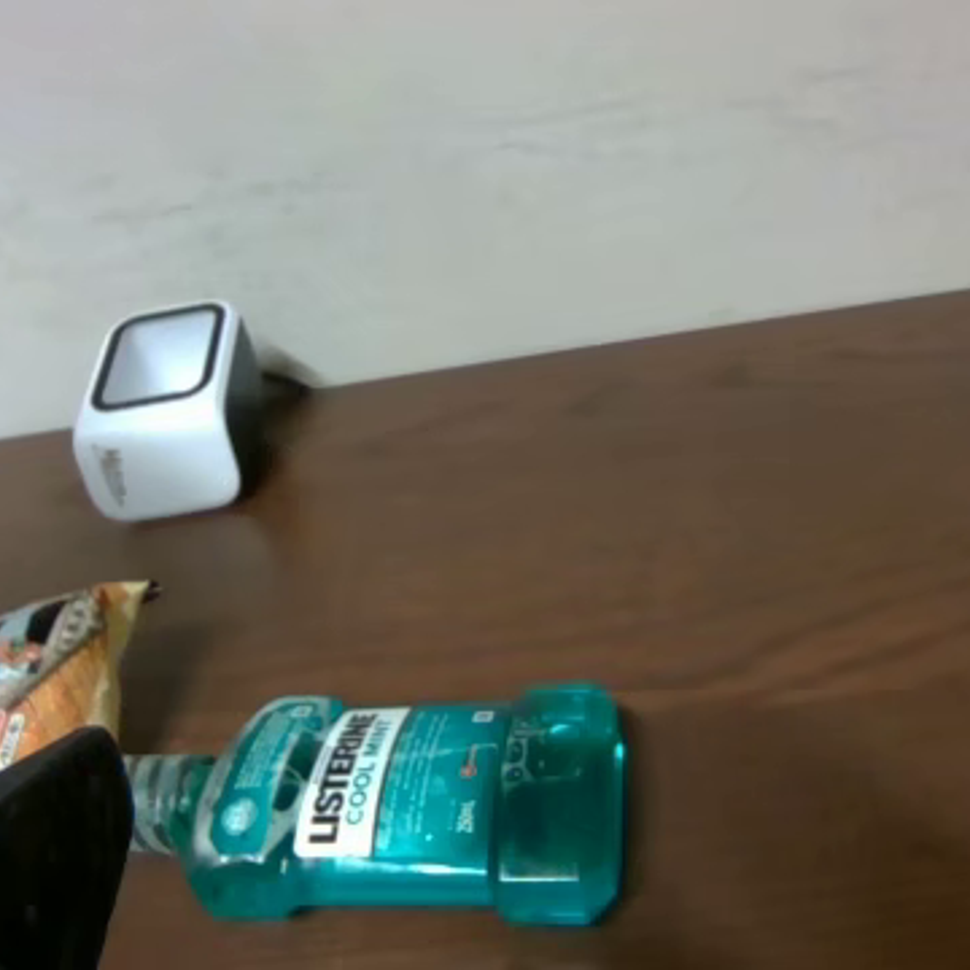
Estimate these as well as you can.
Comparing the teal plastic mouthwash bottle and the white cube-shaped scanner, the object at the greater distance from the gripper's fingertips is the white cube-shaped scanner.
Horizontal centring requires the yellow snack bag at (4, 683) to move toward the right.
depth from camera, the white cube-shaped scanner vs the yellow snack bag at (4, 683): farther
